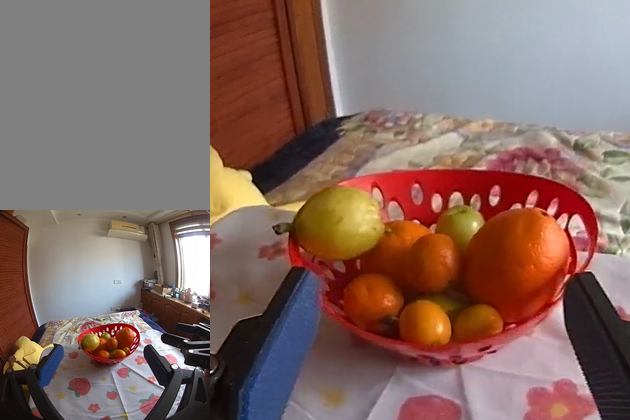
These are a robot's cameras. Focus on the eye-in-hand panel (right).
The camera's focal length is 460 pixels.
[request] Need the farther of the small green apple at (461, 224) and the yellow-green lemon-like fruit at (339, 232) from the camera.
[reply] small green apple
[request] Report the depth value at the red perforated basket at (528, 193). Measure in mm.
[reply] 438
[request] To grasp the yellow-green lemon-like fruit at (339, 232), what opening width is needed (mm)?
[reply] 73
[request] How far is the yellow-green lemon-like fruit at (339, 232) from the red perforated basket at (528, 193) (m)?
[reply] 0.189
